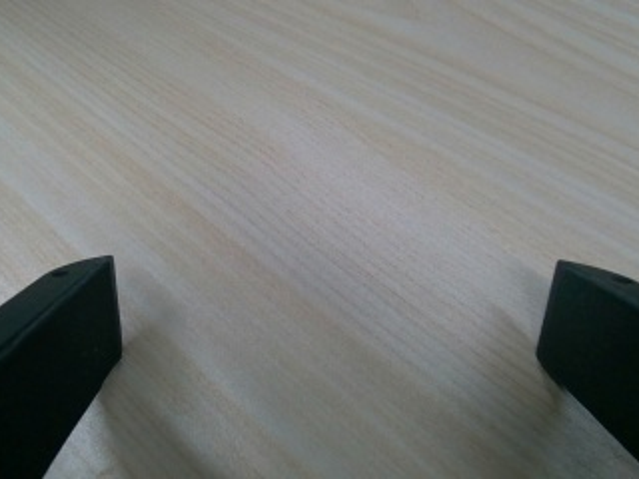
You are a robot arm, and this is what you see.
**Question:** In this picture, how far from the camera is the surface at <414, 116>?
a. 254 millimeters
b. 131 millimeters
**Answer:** b.

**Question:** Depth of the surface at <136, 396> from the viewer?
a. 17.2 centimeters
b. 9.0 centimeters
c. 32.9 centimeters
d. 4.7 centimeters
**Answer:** b.

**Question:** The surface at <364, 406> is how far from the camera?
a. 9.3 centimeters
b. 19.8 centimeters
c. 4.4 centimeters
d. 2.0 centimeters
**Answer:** a.

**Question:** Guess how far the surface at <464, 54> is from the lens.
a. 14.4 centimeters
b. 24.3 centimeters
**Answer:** a.

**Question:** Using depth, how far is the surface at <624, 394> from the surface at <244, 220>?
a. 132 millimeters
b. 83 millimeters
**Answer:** b.

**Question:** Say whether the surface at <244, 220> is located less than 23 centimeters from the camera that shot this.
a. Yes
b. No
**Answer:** a.

